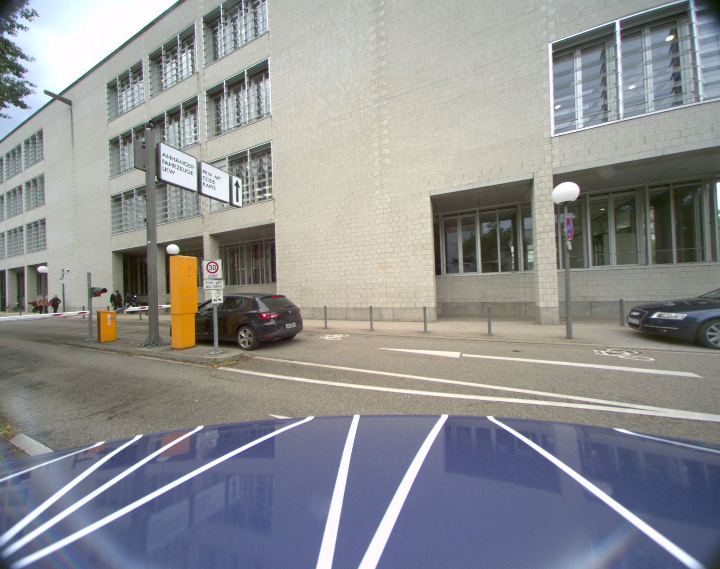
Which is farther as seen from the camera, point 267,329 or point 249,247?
point 249,247

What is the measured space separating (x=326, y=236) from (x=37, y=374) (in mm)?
9089

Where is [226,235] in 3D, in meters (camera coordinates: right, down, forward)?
(-7.64, -2.77, 14.80)

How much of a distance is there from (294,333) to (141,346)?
4.72 metres

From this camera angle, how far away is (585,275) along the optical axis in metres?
10.3

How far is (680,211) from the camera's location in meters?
11.3

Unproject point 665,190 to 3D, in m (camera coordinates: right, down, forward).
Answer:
(10.51, -3.24, 9.11)

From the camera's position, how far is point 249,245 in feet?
58.3

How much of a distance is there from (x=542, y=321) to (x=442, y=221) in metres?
6.15

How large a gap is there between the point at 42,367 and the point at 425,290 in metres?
10.7

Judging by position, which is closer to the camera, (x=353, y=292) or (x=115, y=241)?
(x=353, y=292)

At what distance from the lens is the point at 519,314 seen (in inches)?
428

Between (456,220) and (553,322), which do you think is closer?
(553,322)

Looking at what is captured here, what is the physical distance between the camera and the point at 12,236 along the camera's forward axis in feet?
92.6

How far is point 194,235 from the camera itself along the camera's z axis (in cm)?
1531

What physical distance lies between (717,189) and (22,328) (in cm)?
2155

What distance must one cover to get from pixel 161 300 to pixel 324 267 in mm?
13176

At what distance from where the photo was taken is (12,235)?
2822 centimetres

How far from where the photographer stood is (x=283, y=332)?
21.7 ft

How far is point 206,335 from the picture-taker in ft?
22.0

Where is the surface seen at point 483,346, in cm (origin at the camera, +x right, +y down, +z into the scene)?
(336, 169, 715)

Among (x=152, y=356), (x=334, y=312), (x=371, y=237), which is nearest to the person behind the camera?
(x=152, y=356)

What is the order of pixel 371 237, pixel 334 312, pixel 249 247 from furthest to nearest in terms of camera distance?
pixel 249 247, pixel 334 312, pixel 371 237
